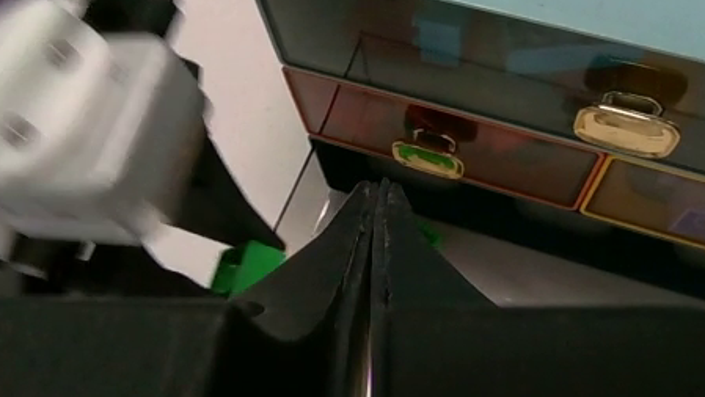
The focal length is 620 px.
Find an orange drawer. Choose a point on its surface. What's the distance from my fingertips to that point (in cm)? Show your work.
Where the fingertips would meet: pixel (379, 198), depth ~ 14.9 cm
Orange drawer: pixel (441, 143), depth ~ 31.7 cm
Forward = object depth - fingertip depth = 31.7 - 14.9 = 16.8 cm
Right of the fingertips ~ 2.5 cm
Down from the fingertips ~ -1.0 cm
Total distance = sqrt(forward**2 + right**2 + down**2) = sqrt(16.8**2 + 2.5**2 + (-1.0)**2) = 17.0 cm
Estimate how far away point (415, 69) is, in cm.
27.4
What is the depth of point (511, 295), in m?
0.40
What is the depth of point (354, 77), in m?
0.30
